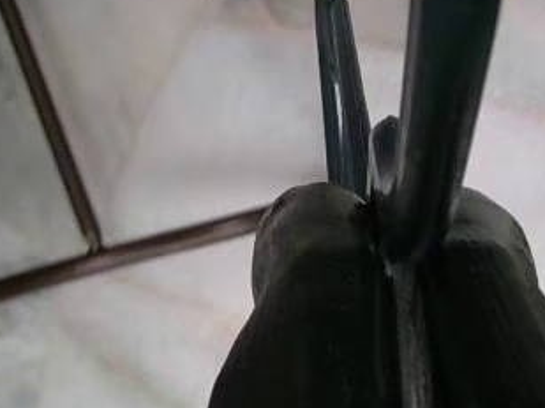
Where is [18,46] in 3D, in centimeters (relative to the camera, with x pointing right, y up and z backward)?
(-23.2, 14.5, -67.7)

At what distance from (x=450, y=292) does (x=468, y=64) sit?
0.021 m

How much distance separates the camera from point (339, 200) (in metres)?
0.083

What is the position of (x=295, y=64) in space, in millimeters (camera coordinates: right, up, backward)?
(23, 129, -662)

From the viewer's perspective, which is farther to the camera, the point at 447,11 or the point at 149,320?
the point at 149,320

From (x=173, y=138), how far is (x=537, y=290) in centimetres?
67.8

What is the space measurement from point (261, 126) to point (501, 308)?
62.8cm

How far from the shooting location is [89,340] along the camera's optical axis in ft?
2.710

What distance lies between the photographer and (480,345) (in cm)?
6.2

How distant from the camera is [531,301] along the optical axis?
0.214 feet

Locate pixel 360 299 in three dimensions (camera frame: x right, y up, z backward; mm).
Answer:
(8, -9, -67)

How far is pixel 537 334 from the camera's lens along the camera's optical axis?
6.2cm

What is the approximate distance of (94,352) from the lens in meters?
0.825

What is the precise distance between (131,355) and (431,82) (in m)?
0.780

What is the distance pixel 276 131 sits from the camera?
680 millimetres

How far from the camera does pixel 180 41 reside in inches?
28.00

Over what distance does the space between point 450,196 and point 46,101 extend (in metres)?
0.652

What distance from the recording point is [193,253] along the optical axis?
74.3 centimetres
